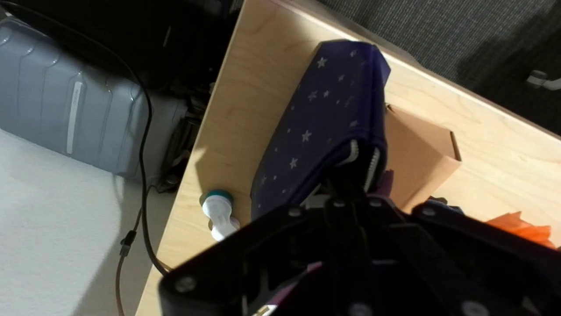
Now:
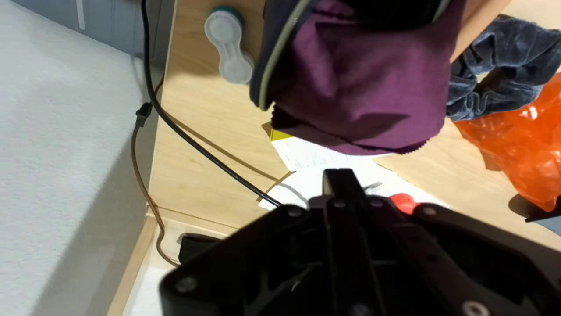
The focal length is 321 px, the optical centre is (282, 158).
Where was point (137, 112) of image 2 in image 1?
[122, 242]
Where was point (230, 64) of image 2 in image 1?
[220, 228]
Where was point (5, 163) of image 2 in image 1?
out of view
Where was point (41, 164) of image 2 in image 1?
[10, 295]
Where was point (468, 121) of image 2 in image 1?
hidden
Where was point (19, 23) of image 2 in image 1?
[8, 150]
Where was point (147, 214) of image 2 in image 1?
out of view
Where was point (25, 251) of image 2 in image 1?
out of view
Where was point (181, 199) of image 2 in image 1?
out of view
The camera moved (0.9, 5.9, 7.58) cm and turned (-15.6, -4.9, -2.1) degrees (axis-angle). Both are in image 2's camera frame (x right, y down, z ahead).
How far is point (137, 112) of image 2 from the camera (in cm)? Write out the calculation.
Match in image 1: (122, 242)
Lens distortion: small
With the camera's turn undone = (122, 242) rotated by (15.6, 4.9, 2.1) degrees = (158, 146)
Parallax in y = 146 − 112 = 34 px
Pixels from centre = 146 − 158 = -12 px
Depth = (focal length × move down − pixels from centre × move ahead) / parallax = (321 × 5.9 − (-12) × 7.58) / 34 = (1893.9 − (-90.96)) / 34 = 1984.86 / 34 = 58.4 cm
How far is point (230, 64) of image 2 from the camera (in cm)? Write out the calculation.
Match in image 1: (220, 228)
Lens distortion: small
With the camera's turn undone = (220, 228) rotated by (15.6, 4.9, 2.1) degrees = (248, 137)
Parallax in y = 137 − 64 = 73 px
Pixels from centre = 137 − 158 = -21 px
Depth = (focal length × move down − pixels from centre × move ahead) / parallax = (321 × 5.9 − (-21) × 7.58) / 73 = (1893.9 − (-159.18)) / 73 = 2053.08 / 73 = 28.1 cm
